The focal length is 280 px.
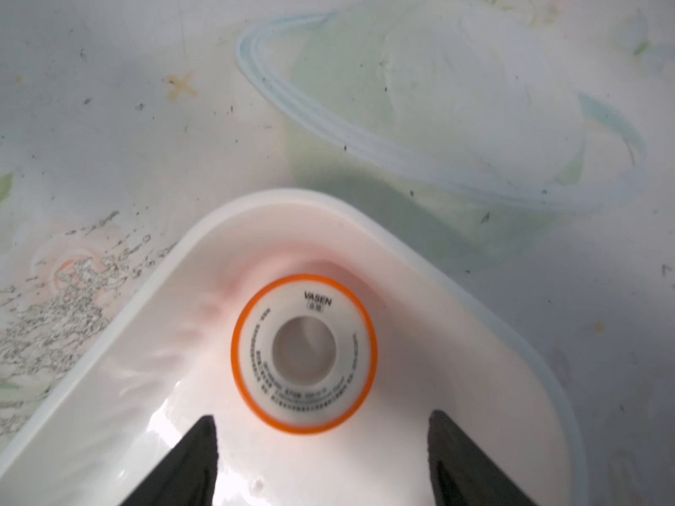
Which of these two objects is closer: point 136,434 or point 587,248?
point 136,434

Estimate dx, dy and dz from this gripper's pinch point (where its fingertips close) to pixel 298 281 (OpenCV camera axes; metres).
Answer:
(-0.012, -0.040, 0.047)

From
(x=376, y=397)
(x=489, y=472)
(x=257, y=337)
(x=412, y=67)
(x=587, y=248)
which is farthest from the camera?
(x=412, y=67)

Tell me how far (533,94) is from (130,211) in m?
0.28

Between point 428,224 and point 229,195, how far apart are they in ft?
0.42

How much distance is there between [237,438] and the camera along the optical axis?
0.15 meters

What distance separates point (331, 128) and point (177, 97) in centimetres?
11.0

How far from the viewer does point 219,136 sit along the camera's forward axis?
0.620 ft

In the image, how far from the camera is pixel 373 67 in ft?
0.68

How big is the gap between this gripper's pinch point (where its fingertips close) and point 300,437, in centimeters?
6.9

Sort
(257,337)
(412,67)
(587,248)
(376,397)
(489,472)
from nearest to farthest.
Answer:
(489,472) → (257,337) → (376,397) → (587,248) → (412,67)

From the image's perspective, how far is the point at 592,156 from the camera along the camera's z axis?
20.5 cm

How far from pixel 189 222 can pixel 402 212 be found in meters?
0.14

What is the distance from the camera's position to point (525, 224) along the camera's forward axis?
0.19m

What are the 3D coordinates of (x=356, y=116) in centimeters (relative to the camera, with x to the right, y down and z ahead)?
(1.2, -8.7, 19.9)

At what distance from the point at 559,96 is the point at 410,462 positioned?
243 millimetres

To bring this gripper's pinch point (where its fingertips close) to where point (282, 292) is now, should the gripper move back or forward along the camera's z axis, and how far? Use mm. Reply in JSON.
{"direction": "forward", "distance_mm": 45}

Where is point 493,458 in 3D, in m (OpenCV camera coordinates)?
(0.083, 0.103, 0.157)

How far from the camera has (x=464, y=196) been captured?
0.19 m

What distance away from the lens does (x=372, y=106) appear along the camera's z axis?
202mm

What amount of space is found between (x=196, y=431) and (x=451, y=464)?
0.07m

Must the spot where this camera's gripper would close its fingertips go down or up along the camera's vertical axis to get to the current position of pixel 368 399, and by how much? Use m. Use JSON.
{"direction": "down", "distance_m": 0.022}

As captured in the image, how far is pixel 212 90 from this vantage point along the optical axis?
19.6 cm

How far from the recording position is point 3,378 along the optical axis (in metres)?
0.15

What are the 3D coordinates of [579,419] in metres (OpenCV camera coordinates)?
(0.135, 0.087, 0.168)

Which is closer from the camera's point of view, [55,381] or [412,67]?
[55,381]
